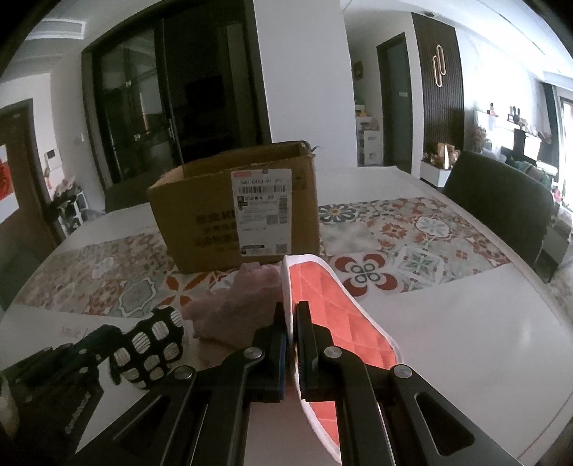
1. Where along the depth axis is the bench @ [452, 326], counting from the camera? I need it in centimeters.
19.3 cm
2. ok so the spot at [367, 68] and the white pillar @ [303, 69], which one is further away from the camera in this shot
the spot at [367, 68]
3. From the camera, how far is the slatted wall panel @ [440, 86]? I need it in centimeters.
173.9 cm
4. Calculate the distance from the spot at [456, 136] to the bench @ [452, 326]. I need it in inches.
118.4 in
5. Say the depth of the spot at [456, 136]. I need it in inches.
81.1 in
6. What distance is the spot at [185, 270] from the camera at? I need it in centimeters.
34.1 cm
